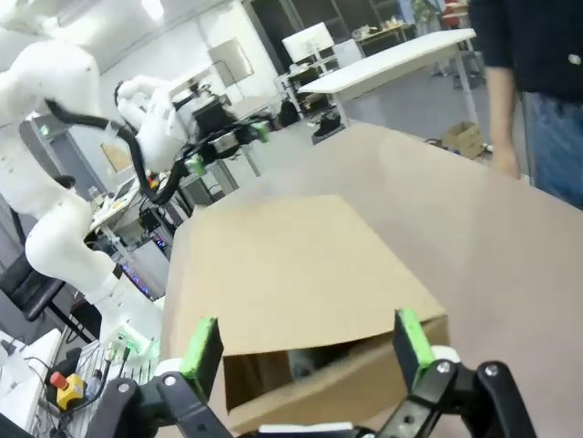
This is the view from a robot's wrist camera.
The distance between the lens and the surface at <487, 189> is 41.5 cm.
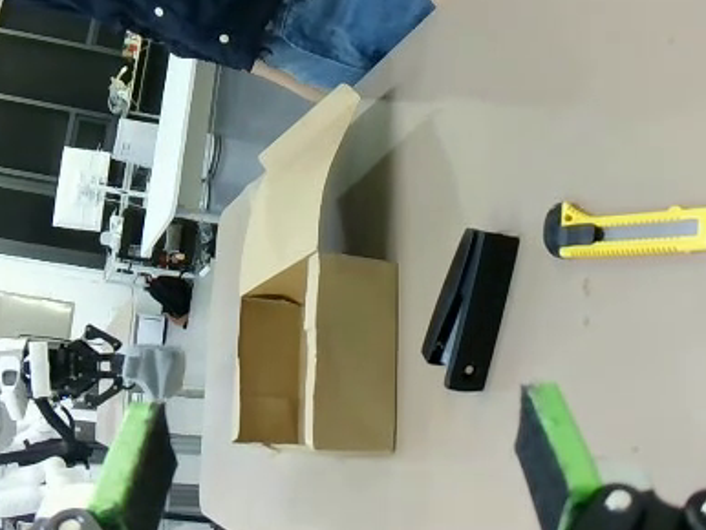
The distance between the lens and the surface at <577, 172> is 43.2 cm.
